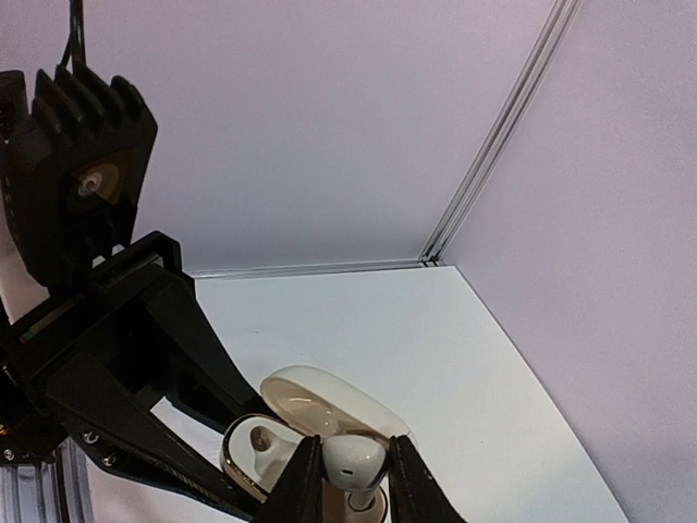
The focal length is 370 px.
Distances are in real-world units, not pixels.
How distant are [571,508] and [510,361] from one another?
290 mm

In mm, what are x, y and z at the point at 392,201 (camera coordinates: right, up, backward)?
(78, 110, -677)

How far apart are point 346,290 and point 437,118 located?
0.33 meters

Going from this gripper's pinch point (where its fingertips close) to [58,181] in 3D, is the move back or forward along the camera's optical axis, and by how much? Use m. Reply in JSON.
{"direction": "back", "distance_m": 0.037}

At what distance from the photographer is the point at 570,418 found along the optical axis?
0.54 m

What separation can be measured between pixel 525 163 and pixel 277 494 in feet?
2.25

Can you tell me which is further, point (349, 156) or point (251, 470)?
point (349, 156)

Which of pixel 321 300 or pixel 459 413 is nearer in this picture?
pixel 459 413

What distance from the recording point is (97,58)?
12.21 inches

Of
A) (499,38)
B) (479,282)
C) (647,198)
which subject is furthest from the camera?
(479,282)

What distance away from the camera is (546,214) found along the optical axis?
1.934ft

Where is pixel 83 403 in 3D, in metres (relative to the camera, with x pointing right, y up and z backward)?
(-0.077, -0.041, -0.082)

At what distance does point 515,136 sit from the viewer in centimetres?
62.9

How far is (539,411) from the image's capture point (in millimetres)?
544

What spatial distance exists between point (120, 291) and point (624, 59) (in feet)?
2.25

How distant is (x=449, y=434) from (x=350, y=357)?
7.02 inches

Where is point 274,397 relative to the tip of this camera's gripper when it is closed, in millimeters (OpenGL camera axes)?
(-23, 14, -7)

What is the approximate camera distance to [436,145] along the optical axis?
62.4 cm

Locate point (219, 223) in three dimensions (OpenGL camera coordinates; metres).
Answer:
(-0.202, 0.057, -0.551)

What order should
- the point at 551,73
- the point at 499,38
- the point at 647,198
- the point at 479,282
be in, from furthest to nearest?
the point at 479,282
the point at 551,73
the point at 499,38
the point at 647,198

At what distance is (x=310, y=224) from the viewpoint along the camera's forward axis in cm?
63.7

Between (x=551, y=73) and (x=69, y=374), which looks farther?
(x=551, y=73)

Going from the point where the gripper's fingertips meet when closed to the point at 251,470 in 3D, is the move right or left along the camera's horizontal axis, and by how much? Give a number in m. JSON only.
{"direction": "left", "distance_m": 0.029}

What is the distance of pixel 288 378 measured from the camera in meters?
0.10

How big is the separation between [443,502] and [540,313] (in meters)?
0.64

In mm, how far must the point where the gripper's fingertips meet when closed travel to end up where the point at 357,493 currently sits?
16

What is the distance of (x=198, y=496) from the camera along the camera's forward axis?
0.10m
